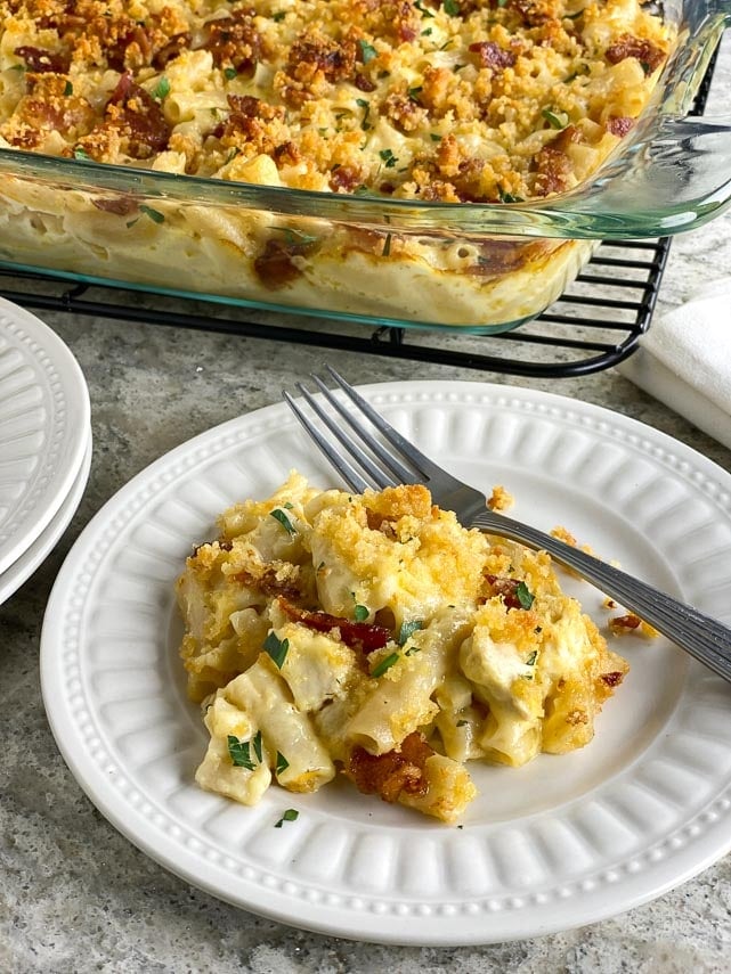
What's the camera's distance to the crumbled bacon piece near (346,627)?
From the viewpoint of this photo, the crumbled bacon piece near (346,627) is 54.5 cm away.

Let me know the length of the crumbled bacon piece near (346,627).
The longest visible dimension of the crumbled bacon piece near (346,627) is 3.4 cm.

